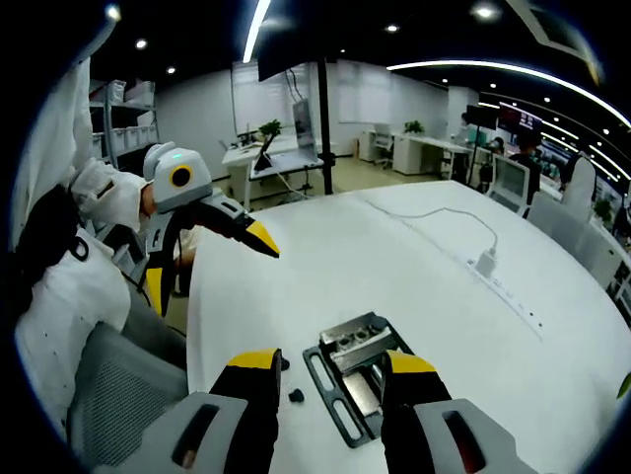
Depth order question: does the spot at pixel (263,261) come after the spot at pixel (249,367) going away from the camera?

Yes

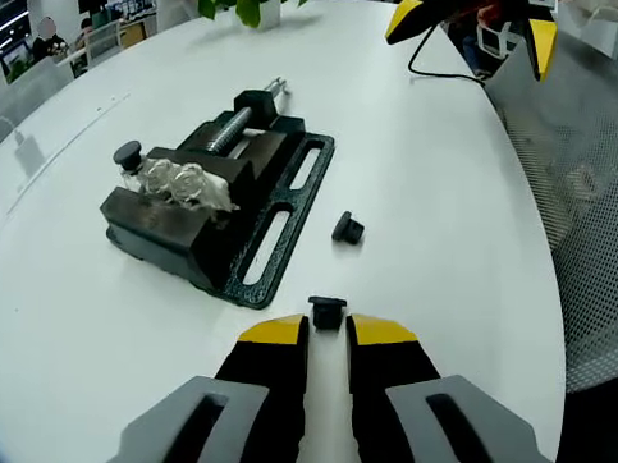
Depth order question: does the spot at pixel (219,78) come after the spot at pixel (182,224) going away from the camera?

Yes

